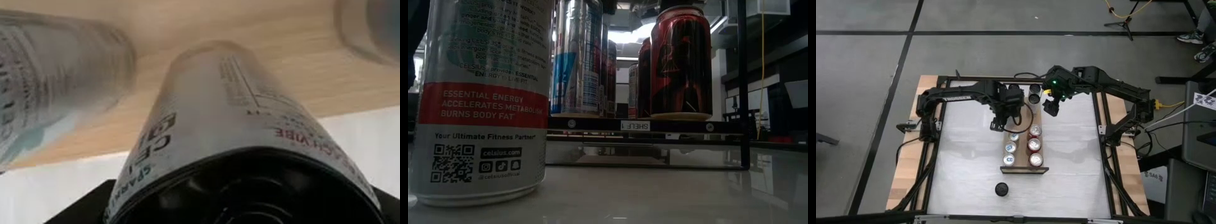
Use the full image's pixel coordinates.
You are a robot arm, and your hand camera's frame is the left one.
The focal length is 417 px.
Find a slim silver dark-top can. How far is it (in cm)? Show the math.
Position in the image: (244, 209)
Endpoints: (110, 197), (376, 197)
Size in pixels = 376 - 110 = 266 px
Physical size ≈ 4.7 cm
Depth = focal length · physical size / size in pixels = 417 · 4.7 / 266 = 7.4 cm
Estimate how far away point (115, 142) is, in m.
0.265
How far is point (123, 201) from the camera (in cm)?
7.3
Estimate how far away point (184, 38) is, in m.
0.245
